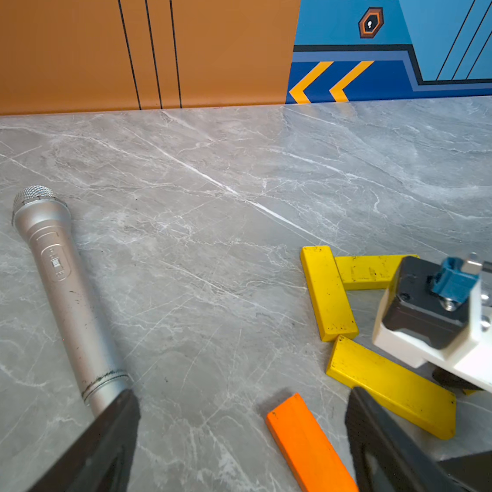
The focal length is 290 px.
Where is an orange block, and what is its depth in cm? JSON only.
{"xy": [327, 484], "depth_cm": 18.6}
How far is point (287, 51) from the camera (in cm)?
51.7
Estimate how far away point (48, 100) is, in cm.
49.6
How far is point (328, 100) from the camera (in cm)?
59.7
